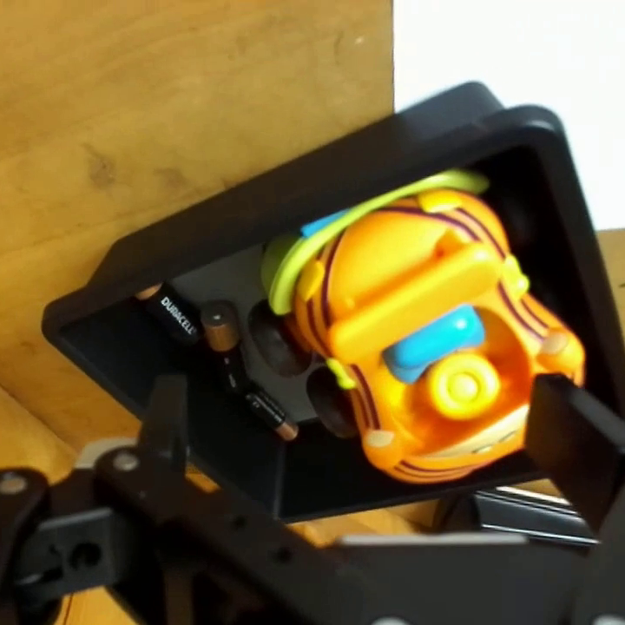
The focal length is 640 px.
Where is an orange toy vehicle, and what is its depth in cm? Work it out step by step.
Pixel: (398, 287)
Opposite edges: (338, 380), (521, 272)
Size in pixels = √((521 - 338)² + (380 - 272)²) = 212 px
True size ≈ 6.1 cm
Distance = focal length · true size / size in pixels = 640 · 6.1 / 212 = 18.4 cm
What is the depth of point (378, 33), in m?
0.184
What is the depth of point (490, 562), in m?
0.091
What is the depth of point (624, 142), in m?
0.204
